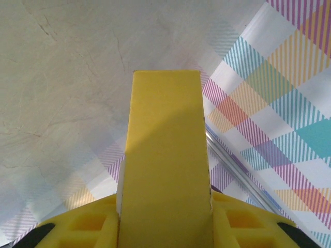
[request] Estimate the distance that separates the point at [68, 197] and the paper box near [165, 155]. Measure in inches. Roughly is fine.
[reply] 25 inches
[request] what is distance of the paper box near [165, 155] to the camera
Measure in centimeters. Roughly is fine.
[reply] 7 centimeters
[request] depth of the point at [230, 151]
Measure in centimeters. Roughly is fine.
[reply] 79 centimeters
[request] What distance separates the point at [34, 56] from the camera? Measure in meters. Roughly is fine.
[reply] 0.13 meters
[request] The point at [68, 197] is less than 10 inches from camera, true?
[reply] No
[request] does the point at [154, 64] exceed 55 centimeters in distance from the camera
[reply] No
